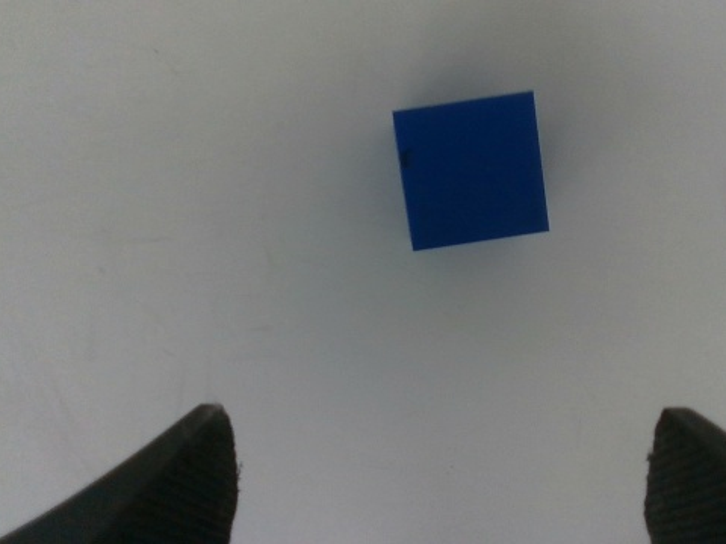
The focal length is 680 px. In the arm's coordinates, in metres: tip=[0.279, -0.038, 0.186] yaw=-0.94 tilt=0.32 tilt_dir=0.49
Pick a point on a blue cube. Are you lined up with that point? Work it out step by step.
Blue cube: pixel (471, 168)
Going straight down, the gripper lands at: (402, 334)
Offset right in the image ≈ 0.021 m
Offset up in the image ≈ 0.065 m
Image right, in the arm's axes = (cos(yaw), sin(yaw)) = (cos(-0.94), sin(-0.94)) = (0.590, -0.808)
Image up, in the arm's axes = (-sin(yaw), cos(yaw)) = (0.808, 0.590)
Move = offset right * image right + offset up * image up = 0.021 * (0.590, -0.808) + 0.065 * (0.808, 0.590) = (0.065, 0.021) m
New position = tip + move = (0.279, -0.038) + (0.065, 0.021) = (0.344, -0.017) m
Length of the move = sqrt(0.065^2 + 0.021^2) = 0.068 m
Lined up (within 0.02 m)? 0.068 >= 0.02, so no
